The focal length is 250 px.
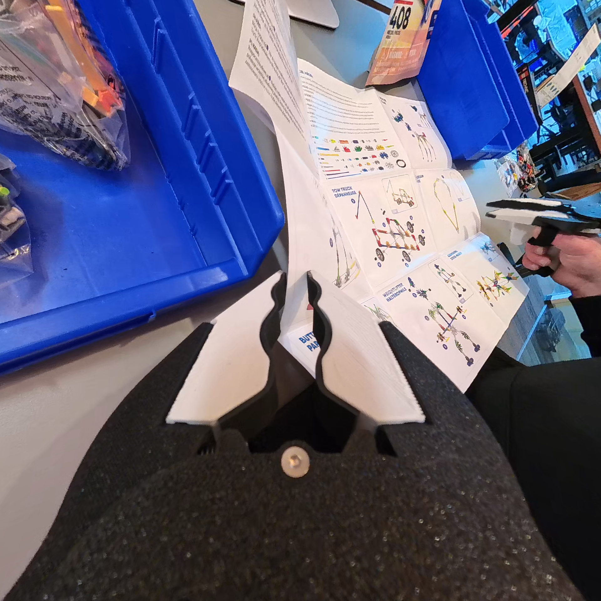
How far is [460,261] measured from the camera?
1.382ft

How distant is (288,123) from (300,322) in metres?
0.143

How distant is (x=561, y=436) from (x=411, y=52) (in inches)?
21.35

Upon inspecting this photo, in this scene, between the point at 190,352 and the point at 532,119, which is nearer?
the point at 190,352

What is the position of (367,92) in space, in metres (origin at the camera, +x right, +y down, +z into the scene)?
(0.106, -0.328, 0.398)

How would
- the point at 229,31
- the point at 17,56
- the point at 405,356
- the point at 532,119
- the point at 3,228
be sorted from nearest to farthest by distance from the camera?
the point at 405,356
the point at 17,56
the point at 3,228
the point at 229,31
the point at 532,119

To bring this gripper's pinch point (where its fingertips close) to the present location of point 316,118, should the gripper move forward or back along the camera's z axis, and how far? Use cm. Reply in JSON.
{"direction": "forward", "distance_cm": 16.7}

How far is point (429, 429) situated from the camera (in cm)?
6.1

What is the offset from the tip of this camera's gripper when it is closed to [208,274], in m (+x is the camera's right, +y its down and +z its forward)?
(-0.057, -0.001, 0.005)

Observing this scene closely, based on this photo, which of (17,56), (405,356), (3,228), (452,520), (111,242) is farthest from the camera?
(111,242)

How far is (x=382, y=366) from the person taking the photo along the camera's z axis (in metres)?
0.077

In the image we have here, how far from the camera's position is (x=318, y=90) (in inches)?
13.10

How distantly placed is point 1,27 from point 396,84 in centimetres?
54.3

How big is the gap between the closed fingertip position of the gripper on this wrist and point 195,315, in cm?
9.7

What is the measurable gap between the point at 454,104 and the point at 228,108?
542 mm

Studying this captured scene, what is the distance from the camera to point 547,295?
3.629 m

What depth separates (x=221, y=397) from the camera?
0.068 m

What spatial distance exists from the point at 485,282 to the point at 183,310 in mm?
471

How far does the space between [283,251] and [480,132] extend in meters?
0.473

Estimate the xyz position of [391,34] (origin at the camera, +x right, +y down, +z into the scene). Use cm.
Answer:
(12.4, -36.2, 34.3)

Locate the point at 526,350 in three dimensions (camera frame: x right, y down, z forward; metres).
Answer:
(2.533, 0.557, 2.832)

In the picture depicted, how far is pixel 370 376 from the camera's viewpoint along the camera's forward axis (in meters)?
0.074

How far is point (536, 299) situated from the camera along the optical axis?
340.2 cm

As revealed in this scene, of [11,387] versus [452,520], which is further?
[11,387]

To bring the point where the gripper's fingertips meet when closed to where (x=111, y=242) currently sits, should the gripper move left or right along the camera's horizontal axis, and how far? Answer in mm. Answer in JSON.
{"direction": "left", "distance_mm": 132}

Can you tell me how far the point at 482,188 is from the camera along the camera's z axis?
575 millimetres

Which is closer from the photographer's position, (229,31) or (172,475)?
(172,475)
